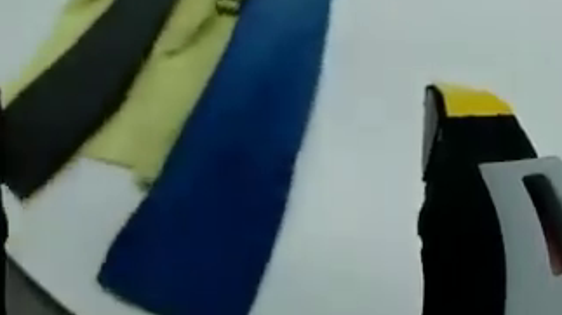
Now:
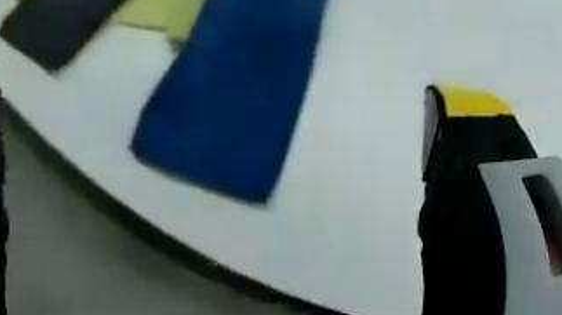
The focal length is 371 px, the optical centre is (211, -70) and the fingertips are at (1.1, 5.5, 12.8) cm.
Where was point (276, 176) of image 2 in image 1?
[248, 309]
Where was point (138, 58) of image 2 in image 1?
[107, 194]
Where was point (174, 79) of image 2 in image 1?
[142, 218]
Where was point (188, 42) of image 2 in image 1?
[157, 182]
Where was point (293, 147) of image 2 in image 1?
[265, 283]
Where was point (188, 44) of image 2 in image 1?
[157, 184]
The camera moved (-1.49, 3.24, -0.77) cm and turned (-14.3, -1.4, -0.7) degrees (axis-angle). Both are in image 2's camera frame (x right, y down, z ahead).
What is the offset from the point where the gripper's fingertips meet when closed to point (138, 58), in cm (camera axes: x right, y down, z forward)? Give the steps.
In image 1: (107, 194)
Lens distortion: too large to triangulate
Depth ≈ 23.8 cm
Right of the camera ≈ -5.0 cm
Down from the camera ≈ 8.7 cm
Offset = (right, down, depth) − fingertips = (-5.0, 8.7, 23.8) − (1.1, 5.5, 12.8) = (-6.1, 3.2, 11.0) cm
Between the fingers? no
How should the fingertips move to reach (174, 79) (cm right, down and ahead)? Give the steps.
In image 1: (142, 218)
Lens distortion: too large to triangulate
Depth ≈ 21.2 cm
Right of the camera ≈ -2.2 cm
Down from the camera ≈ 9.1 cm
Offset = (right, down, depth) − fingertips = (-2.2, 9.1, 21.2) − (1.1, 5.5, 12.8) = (-3.3, 3.6, 8.4) cm
Between the fingers? no
